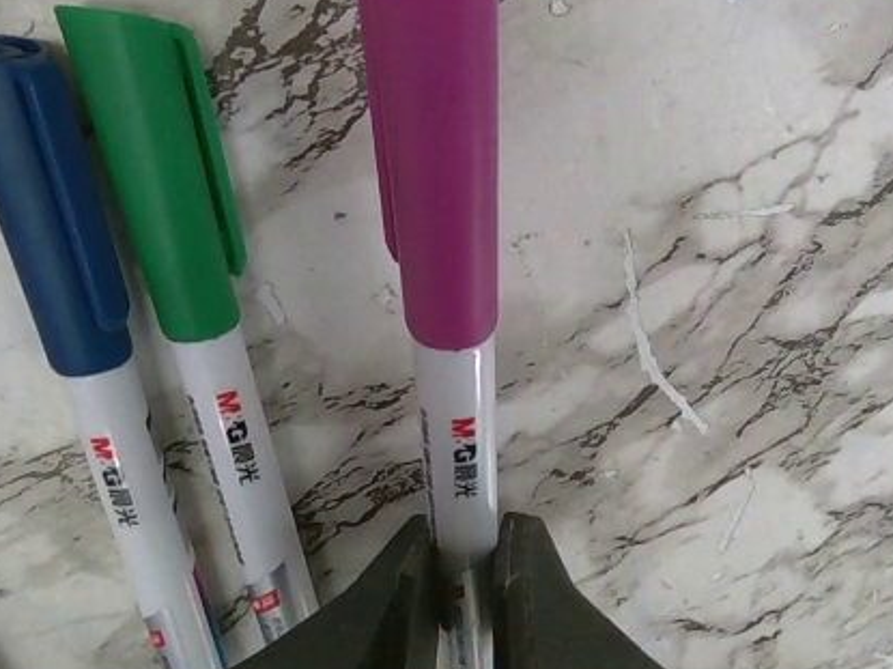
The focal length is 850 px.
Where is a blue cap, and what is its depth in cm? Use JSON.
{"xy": [13, 100], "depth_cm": 9.5}
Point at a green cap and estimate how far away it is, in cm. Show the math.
Location: (138, 63)
Edge pixels: (121, 13), (228, 331)
Size in the image = √((228 - 121)² + (331 - 13)²) = 336 px
Real size ≈ 4.0 cm
Distance = focal length × real size / size in the image = 850 × 4.0 / 336 = 10.1 cm
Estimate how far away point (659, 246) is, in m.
0.138
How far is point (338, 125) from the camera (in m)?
0.117
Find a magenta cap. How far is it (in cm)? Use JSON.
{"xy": [429, 3], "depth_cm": 7.0}
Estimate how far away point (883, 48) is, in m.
0.133
